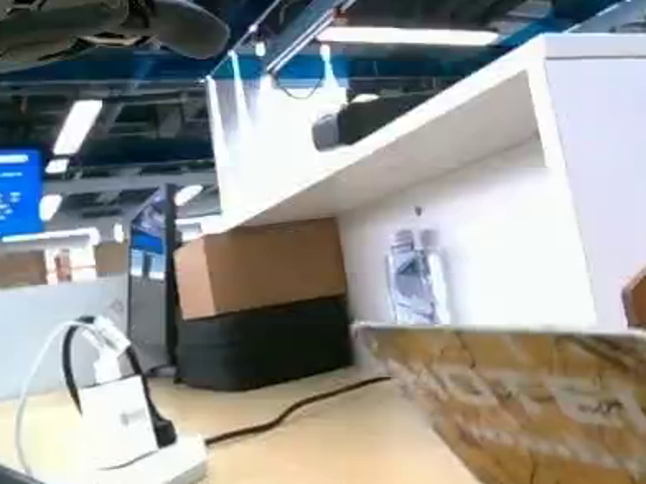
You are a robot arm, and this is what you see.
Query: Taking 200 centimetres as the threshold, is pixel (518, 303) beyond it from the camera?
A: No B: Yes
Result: A
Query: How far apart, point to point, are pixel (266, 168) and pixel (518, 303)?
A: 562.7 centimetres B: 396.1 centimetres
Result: B
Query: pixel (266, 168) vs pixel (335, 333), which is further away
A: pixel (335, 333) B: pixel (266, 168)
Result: B
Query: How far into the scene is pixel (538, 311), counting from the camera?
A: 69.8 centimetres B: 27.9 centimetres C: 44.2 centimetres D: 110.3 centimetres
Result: A
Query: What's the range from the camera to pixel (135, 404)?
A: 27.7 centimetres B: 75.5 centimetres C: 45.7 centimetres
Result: C
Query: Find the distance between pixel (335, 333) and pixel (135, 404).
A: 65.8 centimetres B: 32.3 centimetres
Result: A
